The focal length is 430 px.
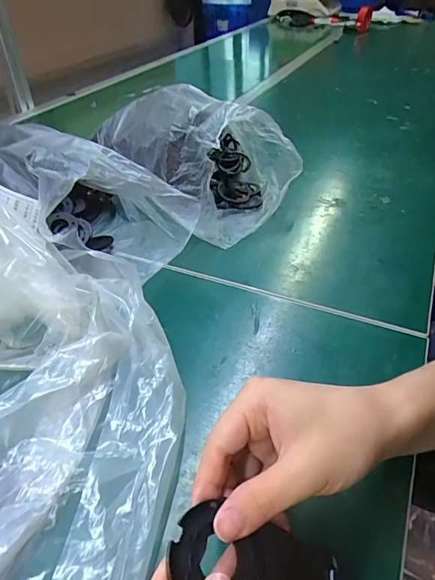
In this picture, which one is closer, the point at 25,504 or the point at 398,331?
the point at 25,504

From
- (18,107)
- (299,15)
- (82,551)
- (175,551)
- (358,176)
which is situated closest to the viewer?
(175,551)

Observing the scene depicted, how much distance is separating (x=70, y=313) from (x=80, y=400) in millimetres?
79

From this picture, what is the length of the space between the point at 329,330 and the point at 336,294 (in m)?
0.057

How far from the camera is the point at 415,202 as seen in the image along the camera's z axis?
24.58 inches

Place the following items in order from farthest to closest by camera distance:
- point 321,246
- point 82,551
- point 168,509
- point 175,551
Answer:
point 321,246 > point 168,509 > point 82,551 > point 175,551

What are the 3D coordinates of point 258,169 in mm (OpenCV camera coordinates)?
(63, -187, 659)

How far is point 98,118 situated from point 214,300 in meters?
0.782

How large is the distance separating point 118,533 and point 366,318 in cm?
30.1

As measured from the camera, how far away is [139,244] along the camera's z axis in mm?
547

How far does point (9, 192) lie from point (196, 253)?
22.0 centimetres

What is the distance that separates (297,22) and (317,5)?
0.315ft

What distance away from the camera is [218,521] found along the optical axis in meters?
0.218

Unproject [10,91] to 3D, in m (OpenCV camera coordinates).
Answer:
(-0.470, -0.453, 0.967)

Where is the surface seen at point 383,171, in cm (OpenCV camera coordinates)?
(27.3, -19.6, 70.0)

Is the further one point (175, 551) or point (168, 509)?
point (168, 509)

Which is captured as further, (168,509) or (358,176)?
(358,176)

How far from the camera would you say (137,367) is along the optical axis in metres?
0.352

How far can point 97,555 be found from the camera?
0.851 ft

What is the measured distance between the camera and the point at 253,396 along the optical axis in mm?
244

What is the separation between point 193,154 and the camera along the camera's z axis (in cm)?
53.2

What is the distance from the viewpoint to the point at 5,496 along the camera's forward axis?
0.277 m

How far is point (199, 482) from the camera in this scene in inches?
9.23
